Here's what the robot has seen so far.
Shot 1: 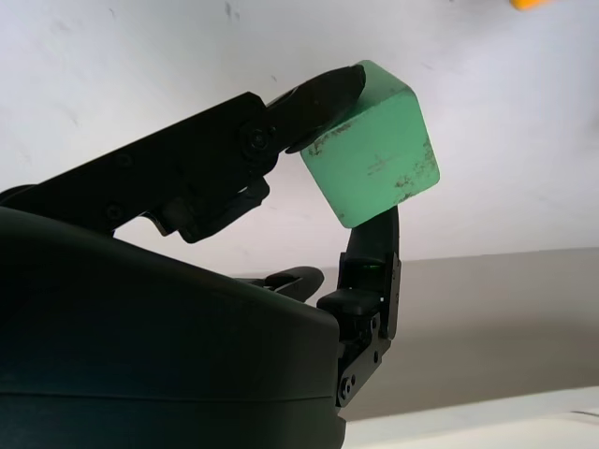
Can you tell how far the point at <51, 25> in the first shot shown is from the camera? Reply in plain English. The camera is separated from the point at <51, 25> in the first shot shown by 243 millimeters.
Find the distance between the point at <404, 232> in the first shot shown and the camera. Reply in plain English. Along the camera's viewing axis, the point at <404, 232> in the first shot shown is 605 millimeters out.
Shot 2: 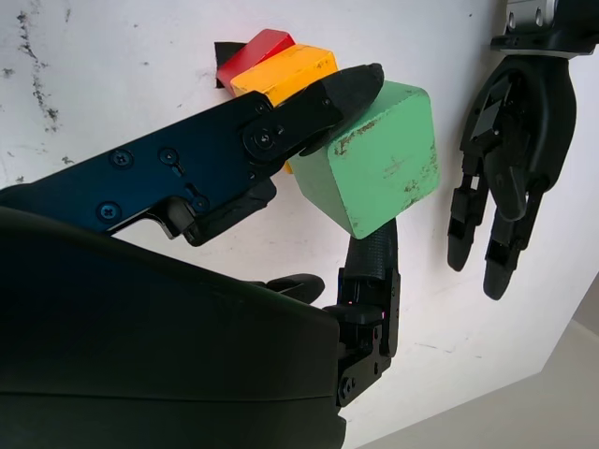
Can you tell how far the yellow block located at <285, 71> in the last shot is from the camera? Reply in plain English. The yellow block located at <285, 71> in the last shot appears at a camera distance of 189 millimeters.
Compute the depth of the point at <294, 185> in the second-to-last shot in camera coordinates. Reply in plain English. The estimated depth of the point at <294, 185> in the second-to-last shot from the camera is 451 millimeters.
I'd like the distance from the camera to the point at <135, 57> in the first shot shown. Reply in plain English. The point at <135, 57> in the first shot shown lies at roughly 270 millimeters from the camera.
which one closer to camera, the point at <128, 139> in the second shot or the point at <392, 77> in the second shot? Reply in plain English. In the depth comparison of the point at <128, 139> in the second shot and the point at <392, 77> in the second shot, the closer one is the point at <128, 139> in the second shot.
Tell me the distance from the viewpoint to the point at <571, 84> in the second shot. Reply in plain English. The point at <571, 84> in the second shot appears at a camera distance of 272 millimeters.
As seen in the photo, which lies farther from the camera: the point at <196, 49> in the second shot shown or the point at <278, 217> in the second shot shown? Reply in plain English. Between the point at <196, 49> in the second shot shown and the point at <278, 217> in the second shot shown, the object deeper in the scene is the point at <278, 217> in the second shot shown.
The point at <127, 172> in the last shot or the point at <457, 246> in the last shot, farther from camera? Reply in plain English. Comparing the point at <127, 172> in the last shot with the point at <457, 246> in the last shot, the object at greater depth is the point at <457, 246> in the last shot.
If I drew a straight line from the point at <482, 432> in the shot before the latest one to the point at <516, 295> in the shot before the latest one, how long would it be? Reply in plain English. Measured in 3D, the distance from the point at <482, 432> in the shot before the latest one to the point at <516, 295> in the shot before the latest one is 294 millimeters.
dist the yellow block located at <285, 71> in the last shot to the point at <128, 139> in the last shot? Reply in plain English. The point at <128, 139> in the last shot lies at a distance from the yellow block located at <285, 71> in the last shot of about 132 millimeters.
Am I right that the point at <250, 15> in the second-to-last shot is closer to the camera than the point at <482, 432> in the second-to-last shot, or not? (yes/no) Yes.
